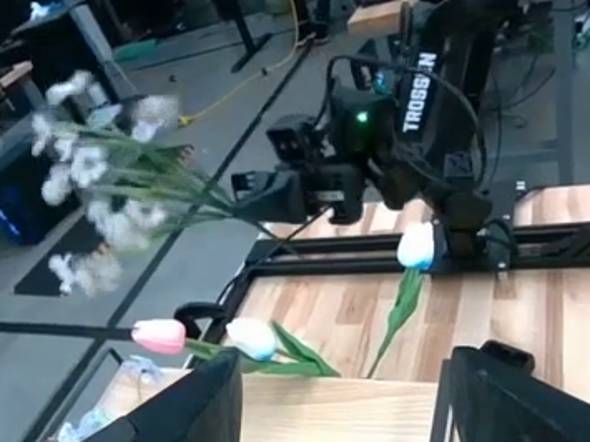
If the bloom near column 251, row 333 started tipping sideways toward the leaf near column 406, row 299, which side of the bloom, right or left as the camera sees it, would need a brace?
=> Right.
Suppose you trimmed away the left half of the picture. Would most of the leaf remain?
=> Yes.
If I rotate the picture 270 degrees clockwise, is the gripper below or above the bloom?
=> Above.
